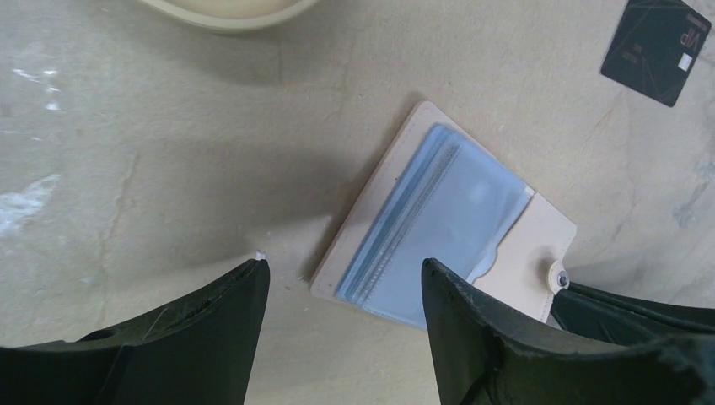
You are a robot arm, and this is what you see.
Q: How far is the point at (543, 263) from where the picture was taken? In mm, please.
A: approx. 244 mm
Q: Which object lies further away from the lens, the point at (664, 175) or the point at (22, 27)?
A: the point at (664, 175)
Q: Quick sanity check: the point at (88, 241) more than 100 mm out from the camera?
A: yes
